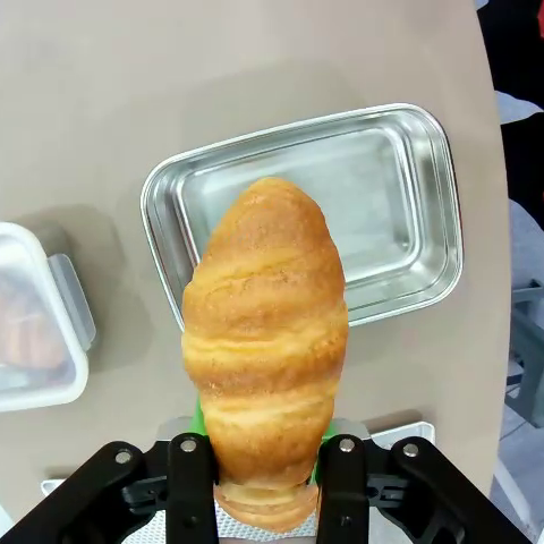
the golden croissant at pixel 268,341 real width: 4.4 cm
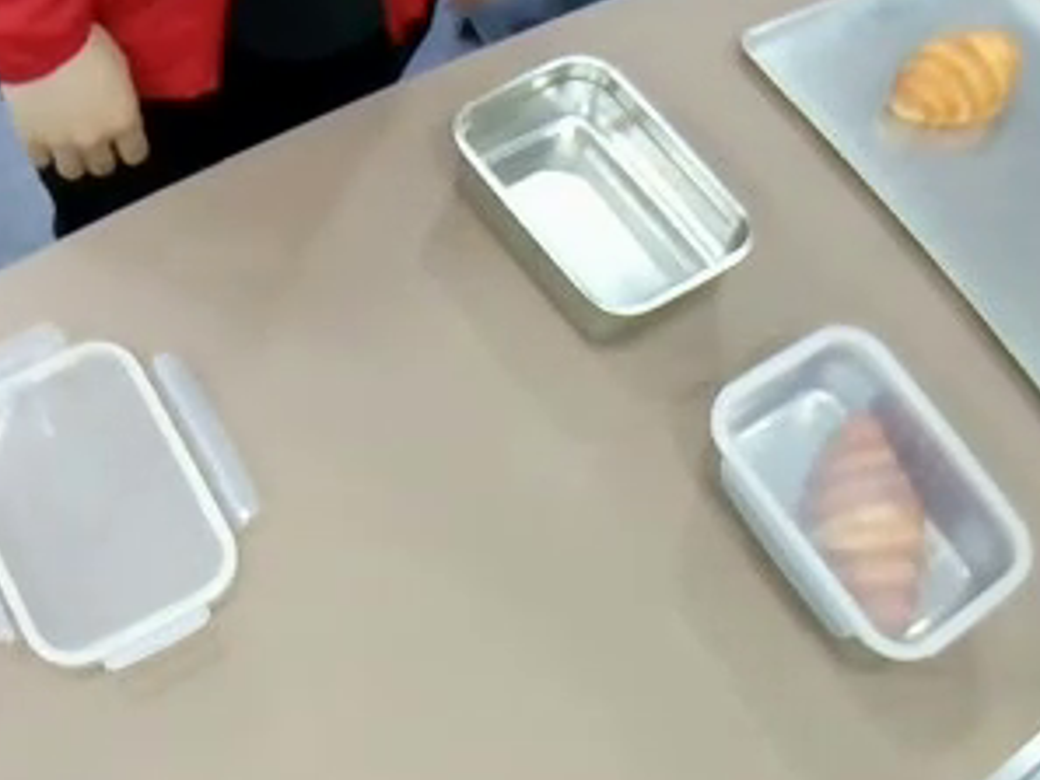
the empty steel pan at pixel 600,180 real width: 18.1 cm
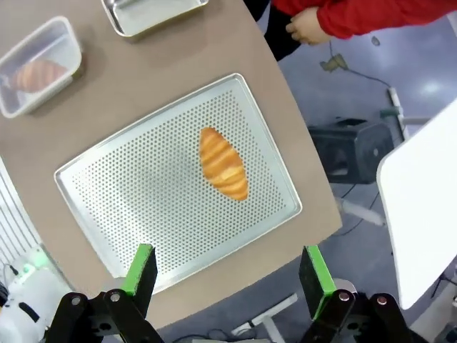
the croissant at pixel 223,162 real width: 6.9 cm
